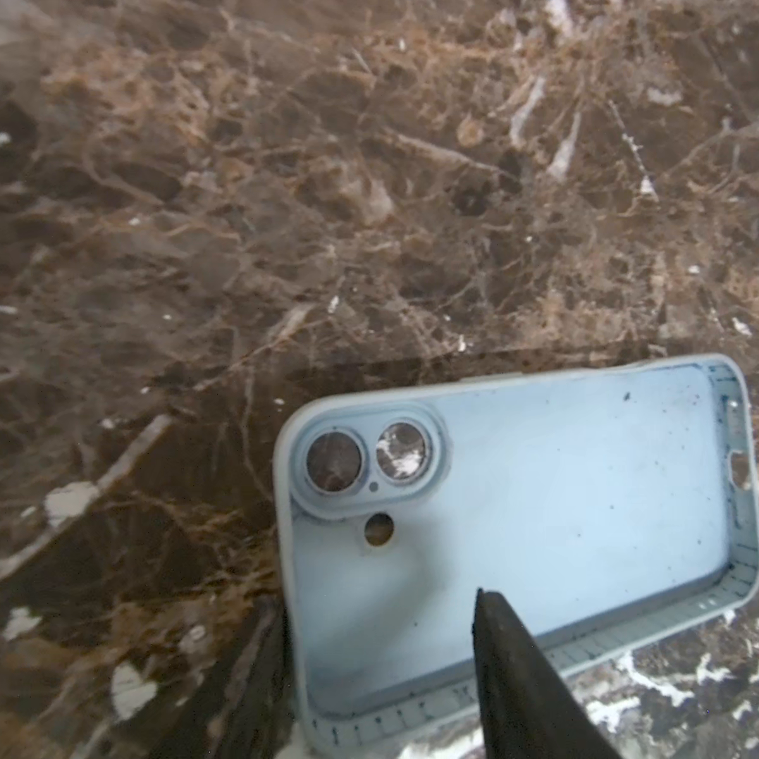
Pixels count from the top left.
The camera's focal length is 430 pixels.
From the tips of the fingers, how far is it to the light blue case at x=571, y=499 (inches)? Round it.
3
